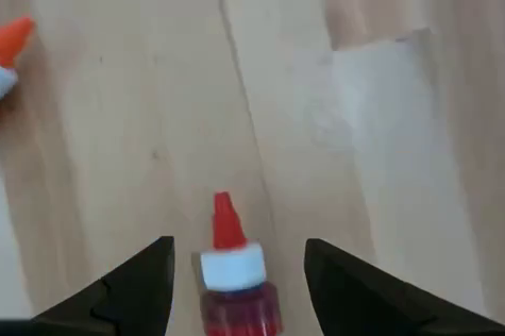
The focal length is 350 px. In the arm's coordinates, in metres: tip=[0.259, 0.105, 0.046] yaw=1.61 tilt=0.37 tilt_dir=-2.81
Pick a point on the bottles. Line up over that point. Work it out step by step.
Bottles: pixel (234, 292)
Spot straight below the gripper: (243, 234)
Error right in the picture ~ -0.003 m
Error up in the picture ~ -0.023 m
Picture right, in the arm's axes = (cos(yaw), sin(yaw)) = (cos(1.61), sin(1.61)) = (-0.039, 0.999)
Picture up, in the arm's axes = (-sin(yaw), cos(yaw)) = (-0.999, -0.039)
Move = error right * picture right + error up * picture up = -0.003 * (-0.039, 0.999) + (-0.023) * (-0.999, -0.039) = (0.023, -0.002) m
Target = tip + move = (0.259, 0.105) + (0.023, -0.002) = (0.282, 0.103) m
Distance to move = sqrt(0.023**2 + (-0.002)**2) = 0.023 m
Already lined up (within 0.02 m)? 0.023 >= 0.02, so no
